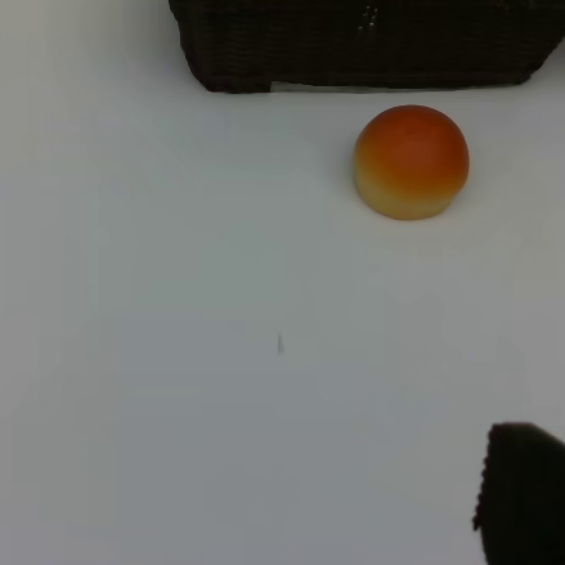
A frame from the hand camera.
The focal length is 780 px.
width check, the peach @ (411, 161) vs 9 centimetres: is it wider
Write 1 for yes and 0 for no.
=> 0
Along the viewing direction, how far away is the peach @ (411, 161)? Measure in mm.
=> 443 millimetres
